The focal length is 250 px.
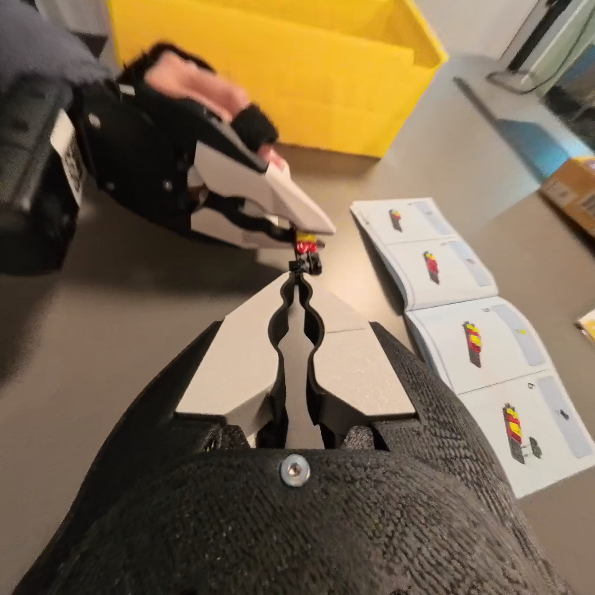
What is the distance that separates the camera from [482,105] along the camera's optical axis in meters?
0.444

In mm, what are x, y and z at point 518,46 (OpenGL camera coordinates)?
(2041, 2322, -2305)

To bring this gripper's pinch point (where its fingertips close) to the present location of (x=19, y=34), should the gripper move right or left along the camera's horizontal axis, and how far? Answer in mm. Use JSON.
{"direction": "left", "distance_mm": 215}

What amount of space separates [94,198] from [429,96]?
52.4cm

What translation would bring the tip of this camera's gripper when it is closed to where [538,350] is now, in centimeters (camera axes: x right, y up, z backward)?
(19.7, -5.7, -5.1)

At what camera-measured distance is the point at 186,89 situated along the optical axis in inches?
5.91

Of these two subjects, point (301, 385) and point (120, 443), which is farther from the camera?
point (301, 385)

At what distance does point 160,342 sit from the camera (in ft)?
0.564

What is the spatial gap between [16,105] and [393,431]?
0.205 meters

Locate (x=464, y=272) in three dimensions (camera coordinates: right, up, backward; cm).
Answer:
(15.6, 2.3, -23.4)

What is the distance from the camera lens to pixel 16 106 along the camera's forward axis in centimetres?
11.7

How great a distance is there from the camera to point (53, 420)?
0.468 ft

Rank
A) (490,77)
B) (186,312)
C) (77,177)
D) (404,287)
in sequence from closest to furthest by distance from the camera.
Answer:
(77,177)
(186,312)
(404,287)
(490,77)

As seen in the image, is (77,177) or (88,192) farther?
(88,192)

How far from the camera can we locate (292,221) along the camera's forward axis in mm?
168

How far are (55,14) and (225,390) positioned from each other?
2.880 metres

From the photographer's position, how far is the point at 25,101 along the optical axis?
12.0 cm

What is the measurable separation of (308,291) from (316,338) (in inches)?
0.98

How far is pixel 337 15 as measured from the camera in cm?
33.0

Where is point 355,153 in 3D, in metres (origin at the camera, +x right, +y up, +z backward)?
(0.072, 0.179, -0.310)

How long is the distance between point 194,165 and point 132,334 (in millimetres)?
120

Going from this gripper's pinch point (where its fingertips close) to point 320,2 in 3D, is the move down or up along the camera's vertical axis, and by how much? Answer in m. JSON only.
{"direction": "up", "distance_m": 0.362}

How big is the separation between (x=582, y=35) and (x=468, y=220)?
11.806 ft

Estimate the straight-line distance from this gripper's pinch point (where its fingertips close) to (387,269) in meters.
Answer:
0.118

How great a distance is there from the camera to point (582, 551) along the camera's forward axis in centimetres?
15.3

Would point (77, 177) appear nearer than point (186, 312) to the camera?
Yes

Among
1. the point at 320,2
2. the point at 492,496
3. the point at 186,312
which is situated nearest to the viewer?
the point at 492,496
